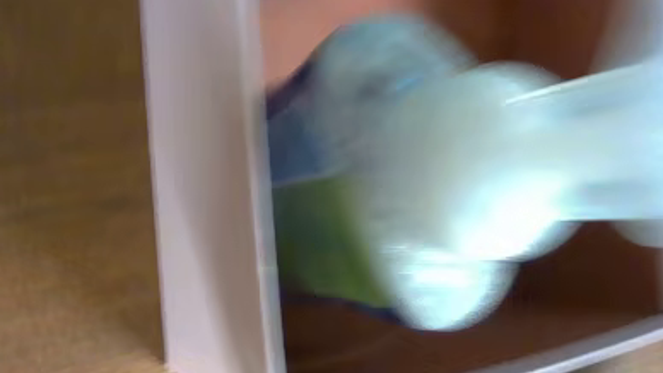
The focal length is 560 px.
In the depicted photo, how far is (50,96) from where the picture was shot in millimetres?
187

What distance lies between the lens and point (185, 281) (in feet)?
0.591

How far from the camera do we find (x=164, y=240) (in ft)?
0.646

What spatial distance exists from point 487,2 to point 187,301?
22.4 centimetres

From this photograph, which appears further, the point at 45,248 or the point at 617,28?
the point at 617,28

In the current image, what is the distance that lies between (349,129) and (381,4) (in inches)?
5.80

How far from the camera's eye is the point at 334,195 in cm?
14.3

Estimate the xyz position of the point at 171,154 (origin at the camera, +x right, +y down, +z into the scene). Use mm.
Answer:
(-54, -10, 186)

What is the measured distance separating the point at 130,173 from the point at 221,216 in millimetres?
64

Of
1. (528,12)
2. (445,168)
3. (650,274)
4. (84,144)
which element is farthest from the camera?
(528,12)

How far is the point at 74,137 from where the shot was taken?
189mm

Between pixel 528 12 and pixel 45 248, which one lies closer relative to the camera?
pixel 45 248

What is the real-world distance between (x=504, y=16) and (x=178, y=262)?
219mm

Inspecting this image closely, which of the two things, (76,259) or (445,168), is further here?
(76,259)

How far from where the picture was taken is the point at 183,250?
18.1cm

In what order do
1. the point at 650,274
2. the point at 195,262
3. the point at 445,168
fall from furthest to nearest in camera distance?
the point at 650,274
the point at 195,262
the point at 445,168

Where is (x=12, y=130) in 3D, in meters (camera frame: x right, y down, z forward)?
(-0.105, -0.018, 0.180)

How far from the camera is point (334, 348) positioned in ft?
0.708

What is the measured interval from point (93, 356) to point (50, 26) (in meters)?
0.114

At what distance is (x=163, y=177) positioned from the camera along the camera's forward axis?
0.195 metres

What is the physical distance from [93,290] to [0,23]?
9.3cm

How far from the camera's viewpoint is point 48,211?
183 mm

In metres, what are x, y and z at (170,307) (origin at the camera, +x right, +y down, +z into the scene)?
(-0.059, 0.044, 0.197)
